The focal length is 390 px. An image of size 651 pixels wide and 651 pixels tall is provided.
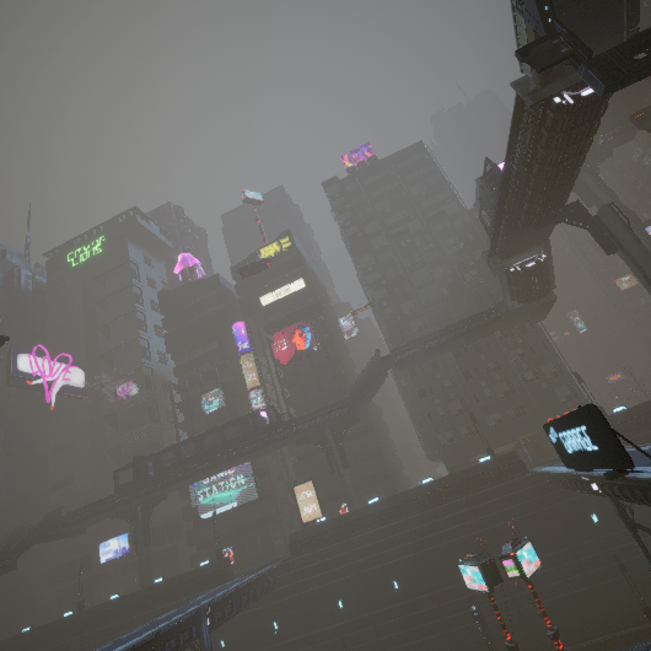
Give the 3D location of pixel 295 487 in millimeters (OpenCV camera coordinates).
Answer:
(-3250, 17351, 42867)

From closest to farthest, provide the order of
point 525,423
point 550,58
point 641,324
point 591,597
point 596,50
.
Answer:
1. point 550,58
2. point 596,50
3. point 591,597
4. point 525,423
5. point 641,324

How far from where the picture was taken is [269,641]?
123 ft

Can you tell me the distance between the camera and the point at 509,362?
157ft

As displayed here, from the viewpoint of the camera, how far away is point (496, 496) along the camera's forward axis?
35.5 metres

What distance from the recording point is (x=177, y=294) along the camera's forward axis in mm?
67848

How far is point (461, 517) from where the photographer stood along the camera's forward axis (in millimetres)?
35768

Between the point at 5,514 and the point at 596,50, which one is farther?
the point at 5,514

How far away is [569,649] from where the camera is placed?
101 feet

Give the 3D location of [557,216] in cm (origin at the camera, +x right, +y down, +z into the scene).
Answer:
(1708, -805, 2869)

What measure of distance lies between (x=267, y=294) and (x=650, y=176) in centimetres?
6240

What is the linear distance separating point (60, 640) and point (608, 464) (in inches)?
2255

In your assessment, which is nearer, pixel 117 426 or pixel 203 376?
pixel 203 376

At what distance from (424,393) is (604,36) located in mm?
38651

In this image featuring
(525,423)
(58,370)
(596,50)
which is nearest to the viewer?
(596,50)

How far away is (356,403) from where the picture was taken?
43375mm

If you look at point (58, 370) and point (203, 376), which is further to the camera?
point (58, 370)

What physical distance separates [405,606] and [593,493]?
2011 cm

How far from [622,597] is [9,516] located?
86.7m

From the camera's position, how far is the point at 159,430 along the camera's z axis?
67.5m

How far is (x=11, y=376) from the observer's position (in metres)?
60.4

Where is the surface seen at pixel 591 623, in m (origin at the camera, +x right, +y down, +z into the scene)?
(20.76, 23.21, 31.18)

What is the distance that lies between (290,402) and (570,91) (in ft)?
146
